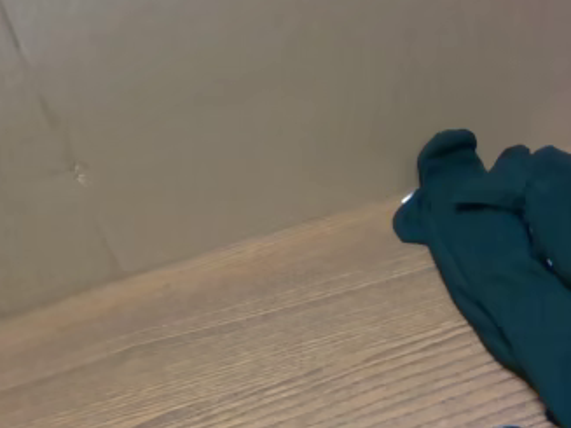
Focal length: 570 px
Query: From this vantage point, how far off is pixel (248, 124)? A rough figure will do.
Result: Roughly 59 cm from the viewpoint.
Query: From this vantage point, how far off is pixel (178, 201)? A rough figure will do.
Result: Roughly 61 cm from the viewpoint.
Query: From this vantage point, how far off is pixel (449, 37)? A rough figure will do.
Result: Roughly 60 cm from the viewpoint.
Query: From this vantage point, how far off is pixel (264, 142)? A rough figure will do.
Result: Roughly 60 cm from the viewpoint.
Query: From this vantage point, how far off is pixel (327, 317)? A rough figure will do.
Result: Roughly 46 cm from the viewpoint.
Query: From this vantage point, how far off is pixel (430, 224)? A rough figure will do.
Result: Roughly 53 cm from the viewpoint.
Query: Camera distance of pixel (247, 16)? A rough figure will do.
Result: 55 cm, roughly.
